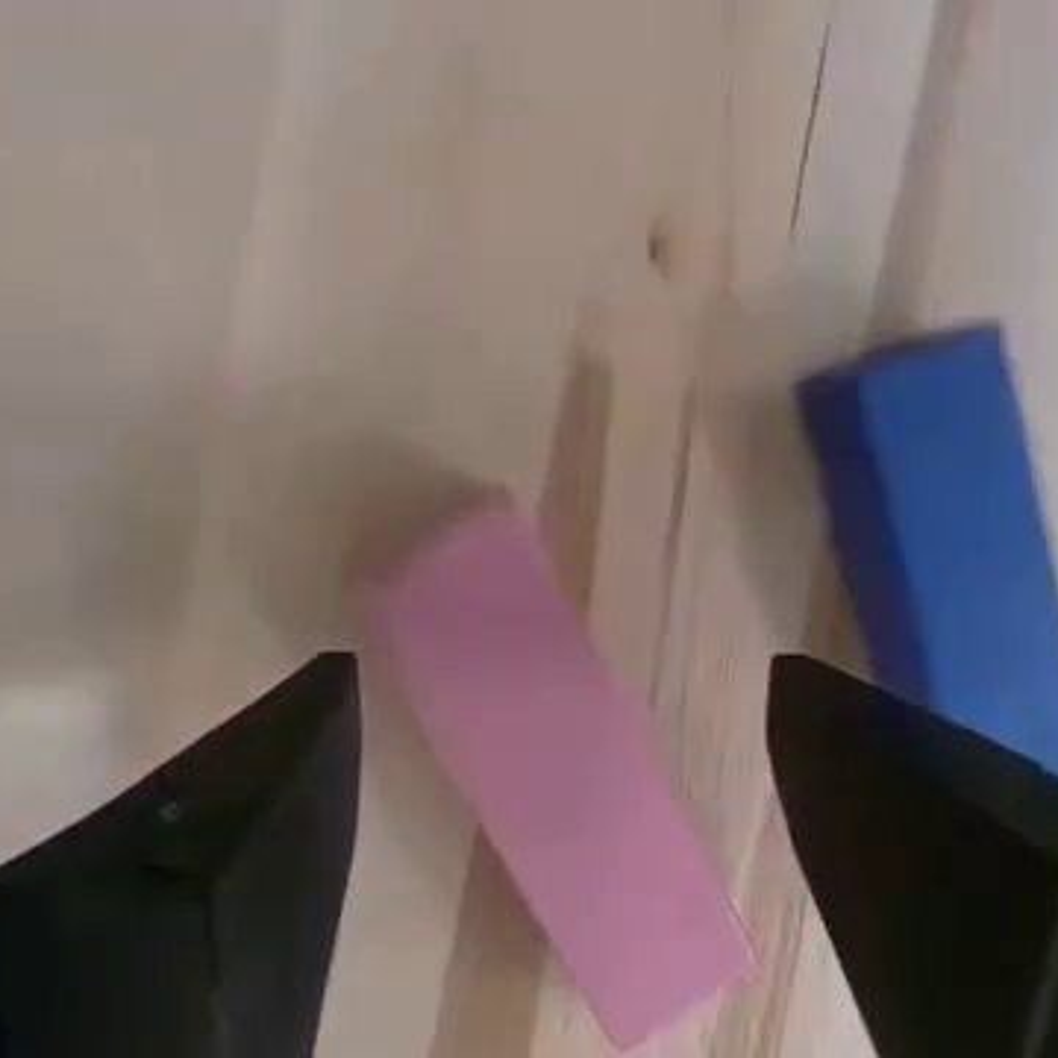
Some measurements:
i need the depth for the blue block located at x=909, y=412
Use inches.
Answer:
Approximately 4.9 in
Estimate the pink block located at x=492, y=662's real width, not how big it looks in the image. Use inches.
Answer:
Approximately 0.9 in
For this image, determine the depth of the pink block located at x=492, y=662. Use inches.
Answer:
Approximately 4.6 in
